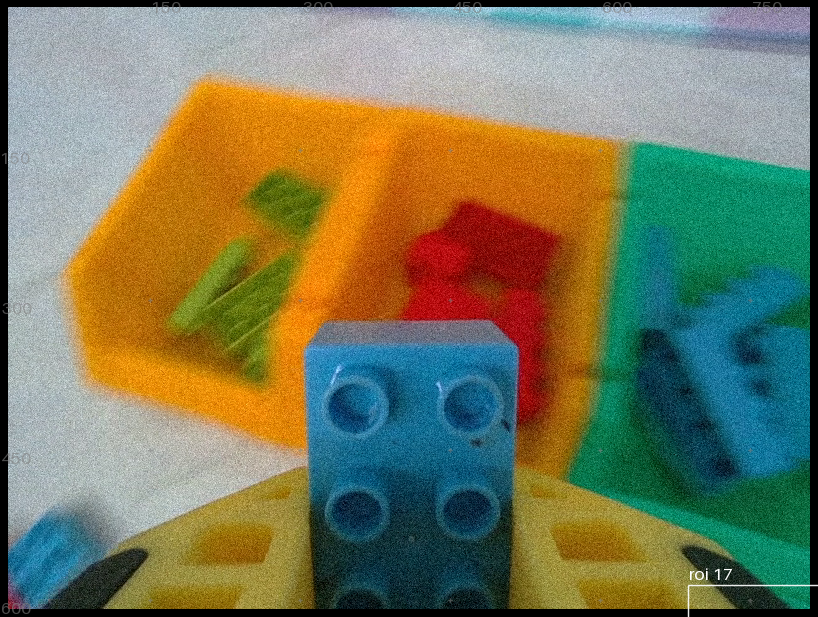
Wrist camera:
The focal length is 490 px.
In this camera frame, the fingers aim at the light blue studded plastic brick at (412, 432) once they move up.
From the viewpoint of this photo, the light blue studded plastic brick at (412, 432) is 0.074 meters away.
